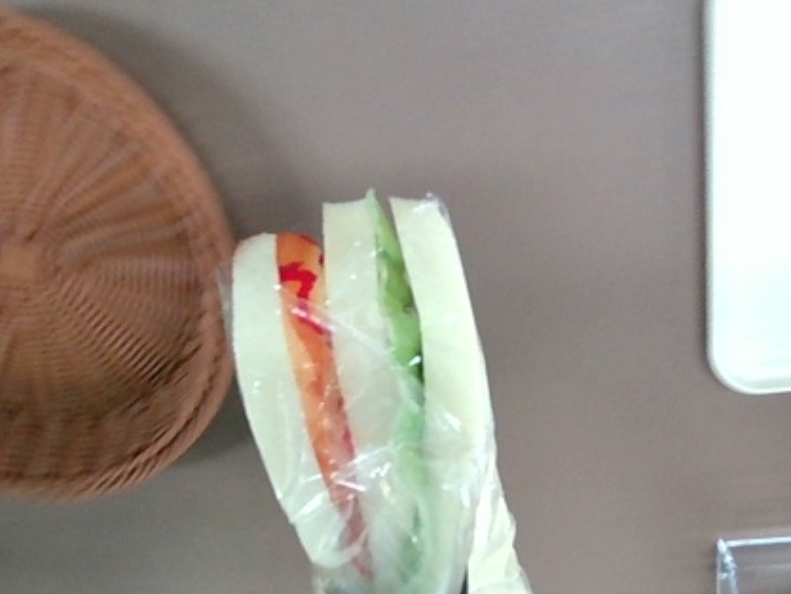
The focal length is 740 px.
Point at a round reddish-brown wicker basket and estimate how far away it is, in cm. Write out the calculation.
Location: (21, 253)
Endpoints: (62, 31), (62, 496)
Span in pixels = 496 − 31 = 465 px
Actual span ≈ 27.6 cm
Depth = focal length × actual span / span in pixels = 740 × 27.6 / 465 = 43.9 cm
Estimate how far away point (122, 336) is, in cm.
46.7
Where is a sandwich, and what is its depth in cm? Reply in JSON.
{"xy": [357, 426], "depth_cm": 14.1}
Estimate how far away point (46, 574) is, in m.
0.555
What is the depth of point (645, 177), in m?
0.437
